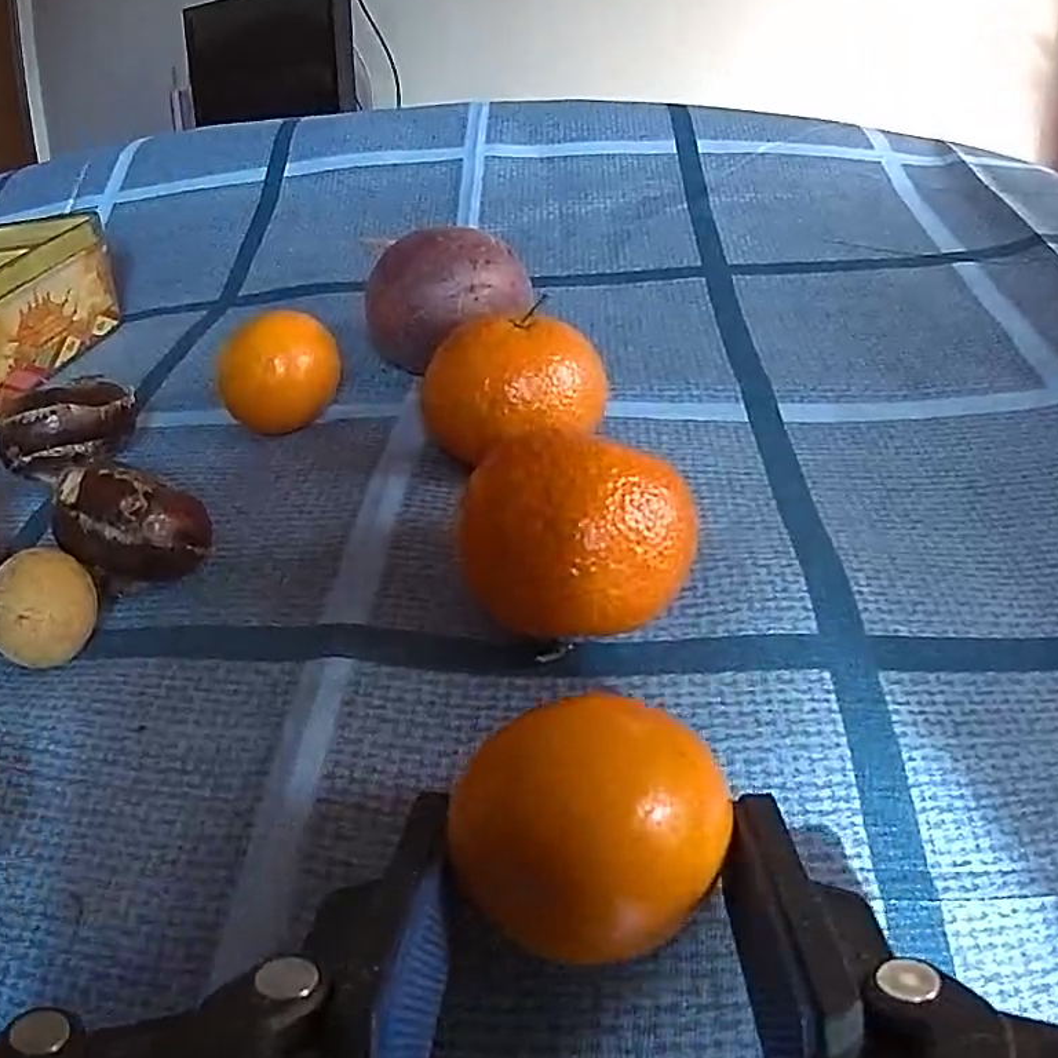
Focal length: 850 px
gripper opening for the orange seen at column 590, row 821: 1.3 inches
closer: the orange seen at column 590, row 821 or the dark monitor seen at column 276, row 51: The orange
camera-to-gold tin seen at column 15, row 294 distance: 10.0 inches
